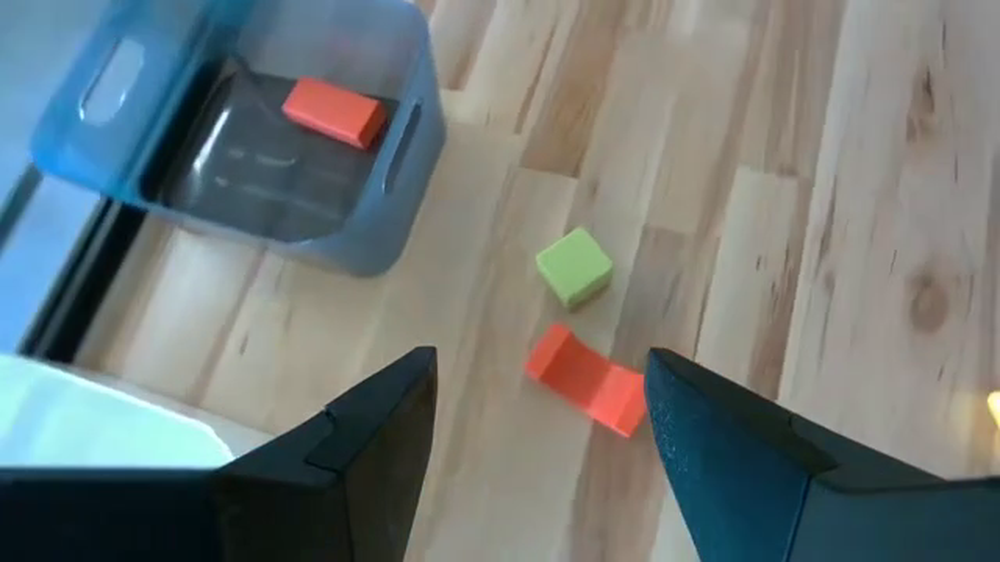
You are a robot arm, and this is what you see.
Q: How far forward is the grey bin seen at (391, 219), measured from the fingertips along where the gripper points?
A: 17.3 centimetres
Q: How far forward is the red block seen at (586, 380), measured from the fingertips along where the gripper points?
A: 13.4 centimetres
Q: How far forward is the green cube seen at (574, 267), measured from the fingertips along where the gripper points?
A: 15.7 centimetres
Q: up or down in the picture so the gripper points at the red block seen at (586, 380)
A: down
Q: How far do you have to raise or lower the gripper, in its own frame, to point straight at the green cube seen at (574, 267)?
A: down by 2.7 centimetres
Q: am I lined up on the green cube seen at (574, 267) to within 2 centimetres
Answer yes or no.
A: no
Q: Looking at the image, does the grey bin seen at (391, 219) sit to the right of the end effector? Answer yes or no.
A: no
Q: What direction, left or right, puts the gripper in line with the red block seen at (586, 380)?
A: right
